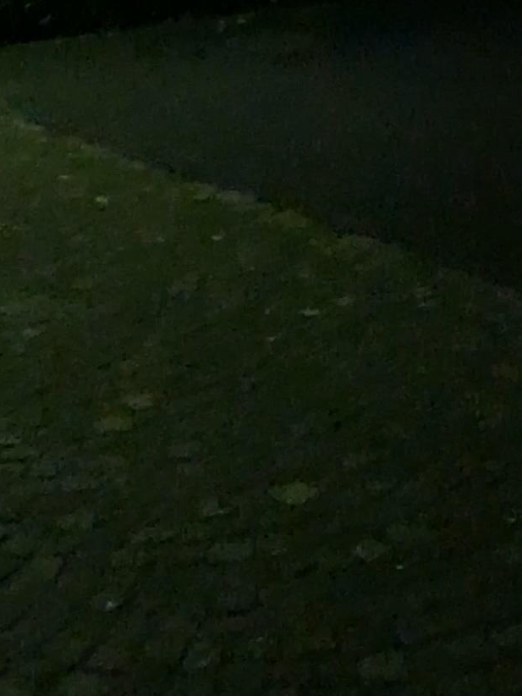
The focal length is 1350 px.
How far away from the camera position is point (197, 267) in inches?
183

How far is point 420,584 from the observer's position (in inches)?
110

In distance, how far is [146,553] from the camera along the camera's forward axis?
9.56 feet

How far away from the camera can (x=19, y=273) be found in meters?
4.58

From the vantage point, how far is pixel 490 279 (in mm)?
4551

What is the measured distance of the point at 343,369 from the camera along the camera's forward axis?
385 centimetres

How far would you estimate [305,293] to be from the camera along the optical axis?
442 centimetres

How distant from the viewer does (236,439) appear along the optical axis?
3.43m
